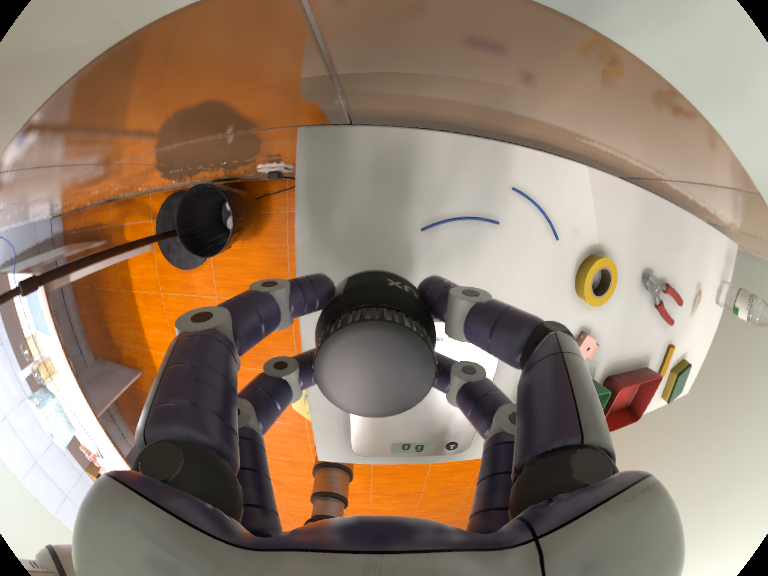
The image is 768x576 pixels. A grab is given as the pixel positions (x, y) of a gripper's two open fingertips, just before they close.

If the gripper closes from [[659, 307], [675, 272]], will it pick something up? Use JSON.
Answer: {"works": false, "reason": "finger_hits_object"}

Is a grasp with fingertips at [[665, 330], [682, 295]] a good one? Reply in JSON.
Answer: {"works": false, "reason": "slips"}

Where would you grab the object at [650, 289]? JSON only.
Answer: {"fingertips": [[652, 314], [669, 278]]}

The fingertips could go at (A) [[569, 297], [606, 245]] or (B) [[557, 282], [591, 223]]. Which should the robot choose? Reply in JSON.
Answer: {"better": "A", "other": "misses"}

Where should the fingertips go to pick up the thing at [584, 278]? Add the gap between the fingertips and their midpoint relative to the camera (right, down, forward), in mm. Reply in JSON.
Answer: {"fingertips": [[581, 308], [605, 247]], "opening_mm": 83, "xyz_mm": [260, -11, 271]}

